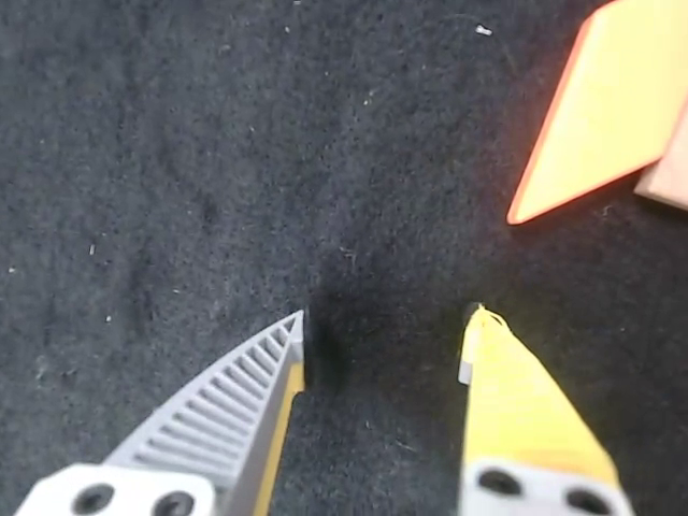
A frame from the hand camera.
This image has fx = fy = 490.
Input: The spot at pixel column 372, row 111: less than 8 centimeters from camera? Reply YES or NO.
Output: NO.
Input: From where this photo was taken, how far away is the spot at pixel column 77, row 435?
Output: 13.7 centimeters.
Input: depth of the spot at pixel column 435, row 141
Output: 11.8 centimeters.
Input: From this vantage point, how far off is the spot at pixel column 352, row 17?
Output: 11.8 centimeters.
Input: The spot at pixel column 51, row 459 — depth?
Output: 13.9 centimeters.
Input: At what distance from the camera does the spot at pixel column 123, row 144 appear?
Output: 12.7 centimeters.
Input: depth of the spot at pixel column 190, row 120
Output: 12.5 centimeters.
